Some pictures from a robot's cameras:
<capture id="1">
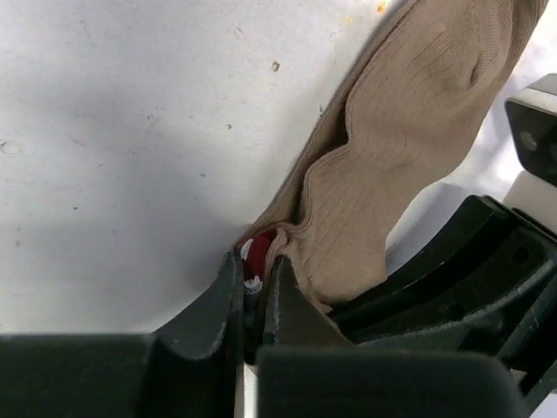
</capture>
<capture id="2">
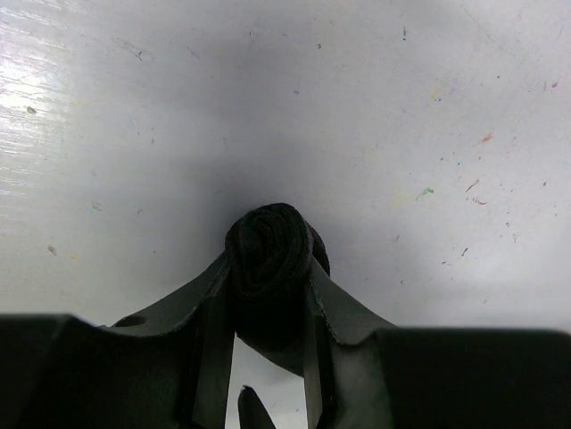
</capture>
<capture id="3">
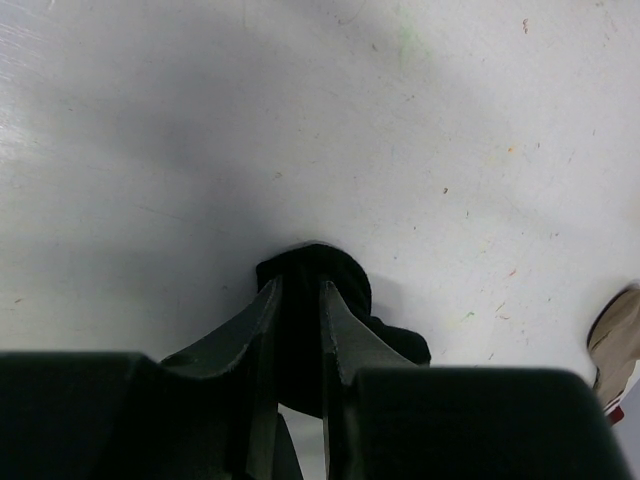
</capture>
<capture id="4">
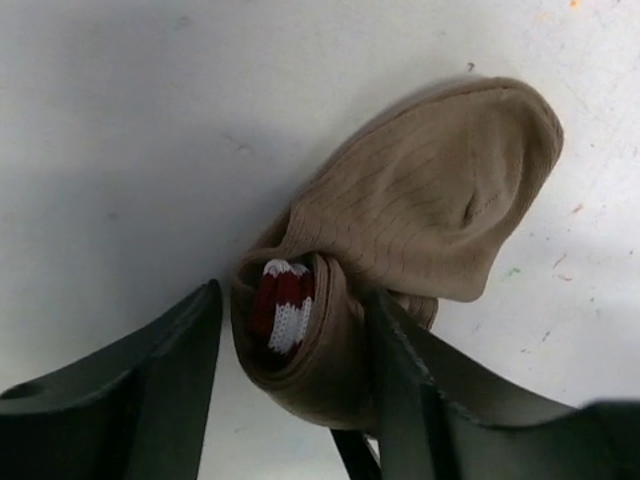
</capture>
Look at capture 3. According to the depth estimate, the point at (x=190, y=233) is 13.5 centimeters from the camera.
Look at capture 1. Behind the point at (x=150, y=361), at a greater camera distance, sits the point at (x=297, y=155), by 11.5 centimeters.
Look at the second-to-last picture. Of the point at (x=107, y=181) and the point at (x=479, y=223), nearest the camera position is the point at (x=107, y=181).
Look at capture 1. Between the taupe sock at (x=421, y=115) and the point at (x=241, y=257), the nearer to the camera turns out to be the point at (x=241, y=257).
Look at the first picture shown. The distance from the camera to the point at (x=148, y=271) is 13.8 centimeters.
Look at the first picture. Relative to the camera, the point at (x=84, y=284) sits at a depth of 12.8 centimeters.
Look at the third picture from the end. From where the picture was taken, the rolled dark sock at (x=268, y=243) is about 12.9 centimeters away.
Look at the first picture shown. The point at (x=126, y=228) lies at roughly 12.6 centimeters from the camera.
